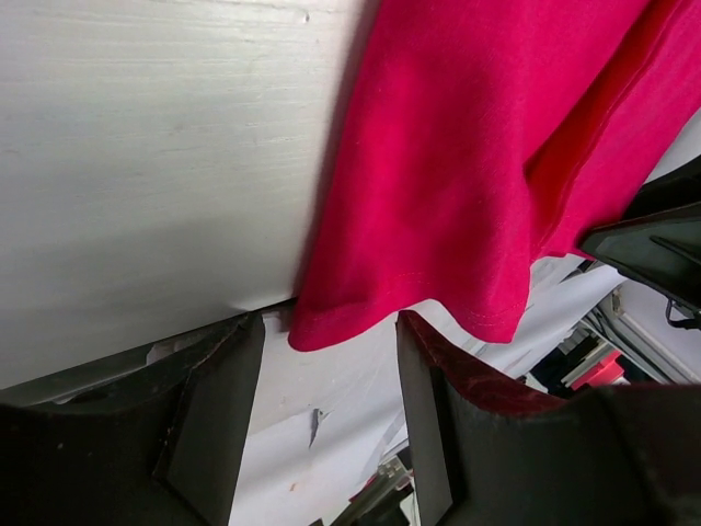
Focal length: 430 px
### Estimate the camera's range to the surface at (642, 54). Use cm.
13.1 cm.

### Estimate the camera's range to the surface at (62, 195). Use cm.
7.6 cm.

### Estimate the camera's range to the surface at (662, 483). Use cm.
3.0 cm.

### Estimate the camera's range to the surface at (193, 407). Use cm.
8.1 cm.

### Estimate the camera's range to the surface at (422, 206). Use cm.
12.9 cm.

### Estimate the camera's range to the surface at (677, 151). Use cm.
29.3 cm.

